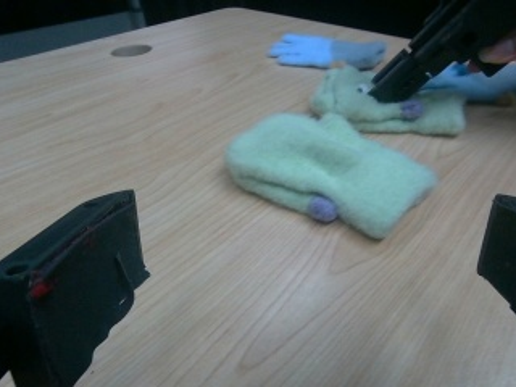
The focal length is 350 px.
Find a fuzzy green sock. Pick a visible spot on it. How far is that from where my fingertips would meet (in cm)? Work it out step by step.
Where the fingertips would meet: pixel (309, 213), depth ≈ 11.2 cm
Fuzzy green sock: pixel (302, 160), depth ≈ 20.1 cm
Ahead = object depth - fingertip depth = 20.1 - 11.2 = 8.9 cm
Right of the fingertips ≈ 0.5 cm
Down from the fingertips ≈ -2.5 cm
Distance = sqrt(ahead^2 + right^2 + down^2) = sqrt(8.9^2 + 0.5^2 + (-2.5)^2) = 9.3 cm
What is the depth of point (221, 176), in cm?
22.6
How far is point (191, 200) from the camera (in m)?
0.207
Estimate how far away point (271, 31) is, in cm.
48.8
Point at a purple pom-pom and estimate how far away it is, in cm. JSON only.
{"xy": [321, 205], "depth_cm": 18.5}
